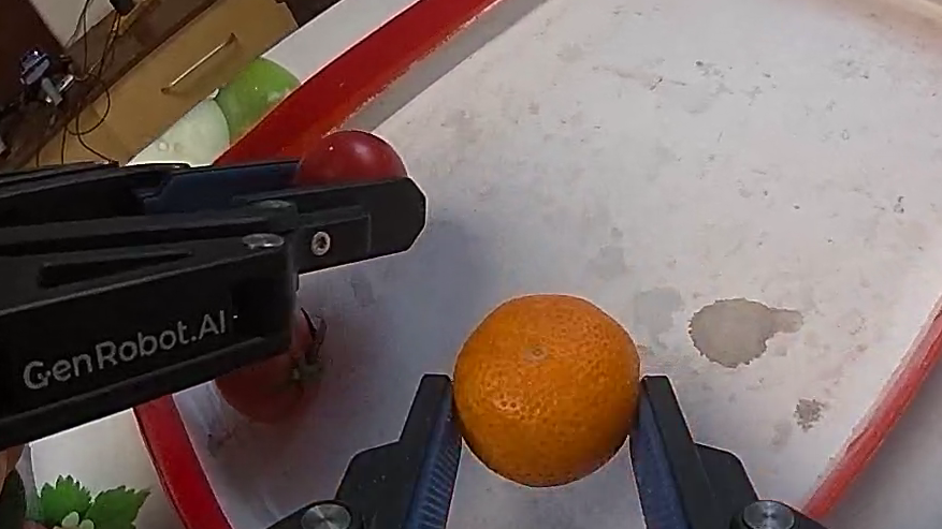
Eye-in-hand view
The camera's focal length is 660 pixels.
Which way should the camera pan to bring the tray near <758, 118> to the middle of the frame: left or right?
right
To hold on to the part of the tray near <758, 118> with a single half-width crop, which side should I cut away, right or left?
left
